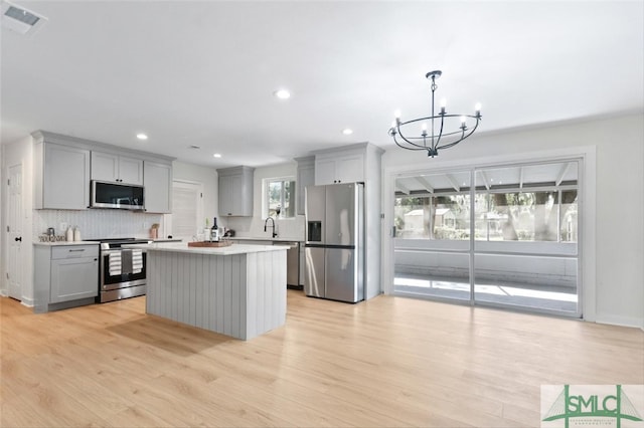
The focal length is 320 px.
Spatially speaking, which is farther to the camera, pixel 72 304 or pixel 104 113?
pixel 72 304

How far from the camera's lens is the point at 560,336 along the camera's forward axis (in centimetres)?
340

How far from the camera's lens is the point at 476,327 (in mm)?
3701

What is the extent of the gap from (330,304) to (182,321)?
2027mm

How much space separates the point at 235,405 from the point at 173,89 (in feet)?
8.90

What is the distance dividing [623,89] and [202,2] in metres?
3.68

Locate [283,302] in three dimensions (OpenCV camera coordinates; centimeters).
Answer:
(-45, 103, 376)

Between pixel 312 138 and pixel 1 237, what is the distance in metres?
5.24

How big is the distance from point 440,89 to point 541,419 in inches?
103

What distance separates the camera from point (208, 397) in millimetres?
2160

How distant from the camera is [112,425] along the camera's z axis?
1860 mm

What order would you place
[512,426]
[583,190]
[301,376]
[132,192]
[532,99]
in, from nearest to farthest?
1. [512,426]
2. [301,376]
3. [532,99]
4. [583,190]
5. [132,192]

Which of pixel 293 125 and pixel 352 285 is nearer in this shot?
pixel 293 125

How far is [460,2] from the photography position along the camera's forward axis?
1835 millimetres

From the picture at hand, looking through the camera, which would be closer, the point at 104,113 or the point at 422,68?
the point at 422,68

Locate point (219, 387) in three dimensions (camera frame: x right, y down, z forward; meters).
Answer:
(-0.72, 1.22, 2.29)

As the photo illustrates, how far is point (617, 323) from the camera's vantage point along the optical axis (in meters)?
3.79

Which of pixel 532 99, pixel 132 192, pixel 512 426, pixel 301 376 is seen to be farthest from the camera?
pixel 132 192

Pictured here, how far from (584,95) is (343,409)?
3.59 metres

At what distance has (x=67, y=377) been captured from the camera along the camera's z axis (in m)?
2.44

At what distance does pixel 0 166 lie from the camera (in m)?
5.23

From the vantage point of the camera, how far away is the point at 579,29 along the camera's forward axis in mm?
2092

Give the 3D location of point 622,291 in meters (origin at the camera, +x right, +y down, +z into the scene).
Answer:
(3.50, 0.91, 3.79)
